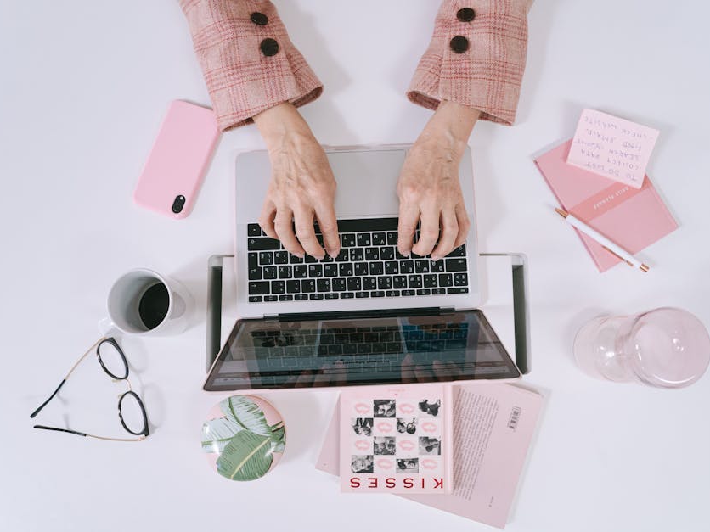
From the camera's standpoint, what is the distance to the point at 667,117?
2.61 feet

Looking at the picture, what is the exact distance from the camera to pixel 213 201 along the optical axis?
0.81 m

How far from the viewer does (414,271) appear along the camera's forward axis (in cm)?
74

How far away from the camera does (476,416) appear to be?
796 millimetres

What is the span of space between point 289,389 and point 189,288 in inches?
11.0

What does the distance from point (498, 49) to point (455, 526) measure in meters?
0.79

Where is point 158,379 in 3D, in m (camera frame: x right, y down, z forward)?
(-0.33, 0.19, 0.80)

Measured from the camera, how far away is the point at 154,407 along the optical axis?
0.80m

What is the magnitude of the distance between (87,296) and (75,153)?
0.25 meters

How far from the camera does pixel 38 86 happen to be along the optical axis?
834 mm

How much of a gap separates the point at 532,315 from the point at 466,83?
393 mm

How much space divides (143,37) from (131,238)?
0.35 meters

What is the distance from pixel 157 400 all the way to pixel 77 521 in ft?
0.80

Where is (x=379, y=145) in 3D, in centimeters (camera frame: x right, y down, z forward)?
(4, -20, 80)

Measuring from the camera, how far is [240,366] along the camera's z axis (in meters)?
0.65

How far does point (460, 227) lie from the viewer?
74 centimetres

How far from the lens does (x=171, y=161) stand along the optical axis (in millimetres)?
809

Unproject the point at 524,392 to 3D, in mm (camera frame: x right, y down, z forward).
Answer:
(280, 209, 782)
